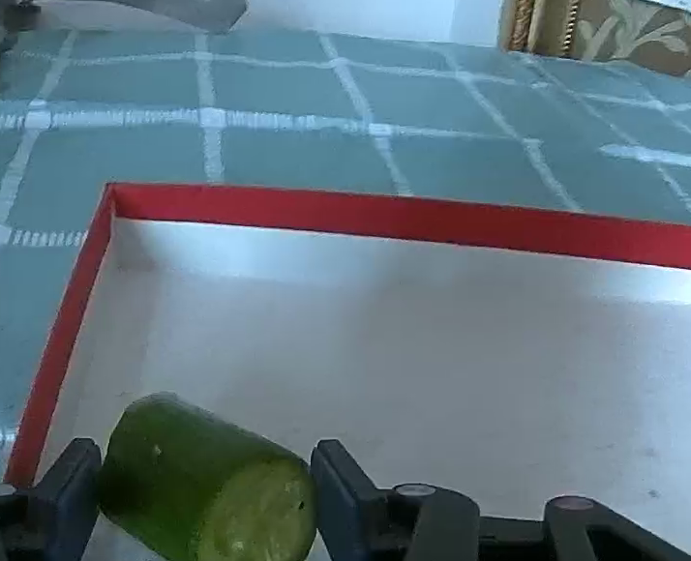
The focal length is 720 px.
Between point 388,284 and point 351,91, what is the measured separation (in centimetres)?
20.1

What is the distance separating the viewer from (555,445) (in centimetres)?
22.1

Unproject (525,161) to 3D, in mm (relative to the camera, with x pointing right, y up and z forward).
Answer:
(102, 66, 395)

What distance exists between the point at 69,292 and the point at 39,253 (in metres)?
0.075

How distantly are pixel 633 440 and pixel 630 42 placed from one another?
56.9 centimetres

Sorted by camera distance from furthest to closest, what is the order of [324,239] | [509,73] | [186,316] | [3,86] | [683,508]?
[509,73], [3,86], [324,239], [186,316], [683,508]

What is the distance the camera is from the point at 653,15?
0.663m

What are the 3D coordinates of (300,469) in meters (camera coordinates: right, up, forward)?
(-0.008, -0.036, 0.134)

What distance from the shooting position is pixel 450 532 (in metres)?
0.093

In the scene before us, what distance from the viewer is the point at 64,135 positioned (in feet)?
1.106

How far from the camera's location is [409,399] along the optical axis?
0.743 feet

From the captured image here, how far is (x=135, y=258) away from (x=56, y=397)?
8.5 centimetres

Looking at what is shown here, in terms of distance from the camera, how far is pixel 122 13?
47.0 centimetres

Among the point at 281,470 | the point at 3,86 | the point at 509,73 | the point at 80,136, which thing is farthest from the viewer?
the point at 509,73

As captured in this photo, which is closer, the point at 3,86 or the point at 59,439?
the point at 59,439

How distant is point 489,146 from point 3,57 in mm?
302

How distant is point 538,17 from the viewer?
628 mm

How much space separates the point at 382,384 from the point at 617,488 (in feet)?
0.275

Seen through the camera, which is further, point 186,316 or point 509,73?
point 509,73

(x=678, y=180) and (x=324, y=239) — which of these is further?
(x=678, y=180)

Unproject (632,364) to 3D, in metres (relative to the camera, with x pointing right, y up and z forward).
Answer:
(0.110, -0.031, 0.259)

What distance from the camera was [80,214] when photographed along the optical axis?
0.283 metres

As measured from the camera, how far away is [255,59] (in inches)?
17.95
